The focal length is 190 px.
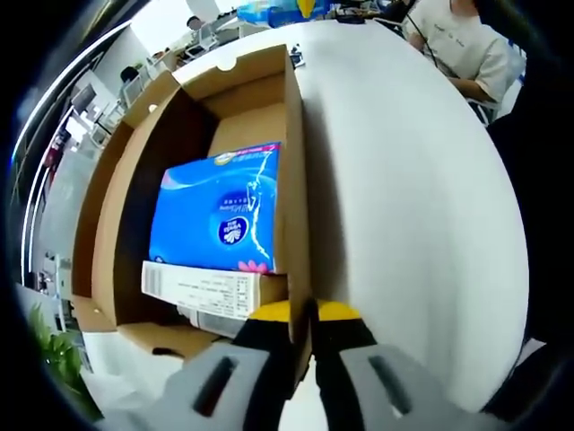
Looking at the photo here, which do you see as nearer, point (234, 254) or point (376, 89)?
point (234, 254)

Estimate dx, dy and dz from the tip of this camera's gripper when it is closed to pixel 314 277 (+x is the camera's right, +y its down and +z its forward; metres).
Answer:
(0.016, 0.000, 0.034)

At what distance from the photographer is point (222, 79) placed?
0.185 meters

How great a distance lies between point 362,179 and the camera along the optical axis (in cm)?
18.1

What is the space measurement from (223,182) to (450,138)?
0.278 m

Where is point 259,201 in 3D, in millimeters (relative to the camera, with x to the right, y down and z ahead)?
(-26, -11, 124)

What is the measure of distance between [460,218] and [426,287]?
0.085 metres

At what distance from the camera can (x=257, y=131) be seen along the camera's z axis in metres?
0.225

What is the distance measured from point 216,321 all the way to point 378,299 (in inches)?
5.47

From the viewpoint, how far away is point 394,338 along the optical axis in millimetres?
127

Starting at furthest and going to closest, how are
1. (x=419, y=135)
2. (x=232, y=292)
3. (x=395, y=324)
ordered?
1. (x=419, y=135)
2. (x=395, y=324)
3. (x=232, y=292)

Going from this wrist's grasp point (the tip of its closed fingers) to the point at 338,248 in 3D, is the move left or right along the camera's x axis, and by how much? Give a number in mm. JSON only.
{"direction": "right", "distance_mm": 38}

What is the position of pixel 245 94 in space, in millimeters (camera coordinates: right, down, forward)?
(-75, -172, 216)

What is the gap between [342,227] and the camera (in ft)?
0.554

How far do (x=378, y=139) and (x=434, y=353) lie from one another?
238 millimetres

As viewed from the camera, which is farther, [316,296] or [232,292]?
[316,296]

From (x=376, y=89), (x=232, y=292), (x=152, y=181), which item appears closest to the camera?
(x=232, y=292)

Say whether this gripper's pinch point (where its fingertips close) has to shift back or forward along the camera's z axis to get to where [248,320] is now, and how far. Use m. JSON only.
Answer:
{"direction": "back", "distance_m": 0.042}

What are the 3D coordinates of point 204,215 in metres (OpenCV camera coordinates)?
(-0.070, -0.002, 0.129)

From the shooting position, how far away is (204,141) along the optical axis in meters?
0.235

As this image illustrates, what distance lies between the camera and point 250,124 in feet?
0.767

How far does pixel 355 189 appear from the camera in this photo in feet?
0.585

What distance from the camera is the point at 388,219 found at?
163mm

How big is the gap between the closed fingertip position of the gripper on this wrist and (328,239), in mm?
61

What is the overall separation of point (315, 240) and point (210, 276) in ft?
0.314

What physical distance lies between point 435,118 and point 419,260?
20.6cm

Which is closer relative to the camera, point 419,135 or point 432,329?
point 432,329
